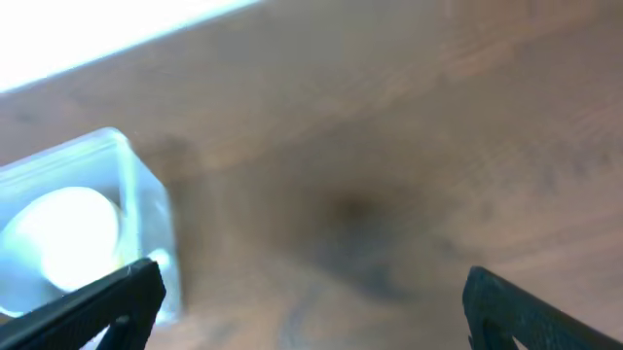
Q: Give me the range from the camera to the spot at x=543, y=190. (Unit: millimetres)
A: ~311 mm.
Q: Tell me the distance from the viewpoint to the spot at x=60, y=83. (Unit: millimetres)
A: ~549 mm.
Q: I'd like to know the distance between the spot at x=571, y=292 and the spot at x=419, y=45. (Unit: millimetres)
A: ~347 mm.
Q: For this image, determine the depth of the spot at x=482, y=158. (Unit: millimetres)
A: ~341 mm.
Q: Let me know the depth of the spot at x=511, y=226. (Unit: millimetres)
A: ~299 mm.
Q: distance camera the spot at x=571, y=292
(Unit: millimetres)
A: ~263 mm.
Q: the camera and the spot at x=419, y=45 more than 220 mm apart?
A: Yep.
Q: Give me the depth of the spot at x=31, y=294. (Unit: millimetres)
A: ~297 mm.
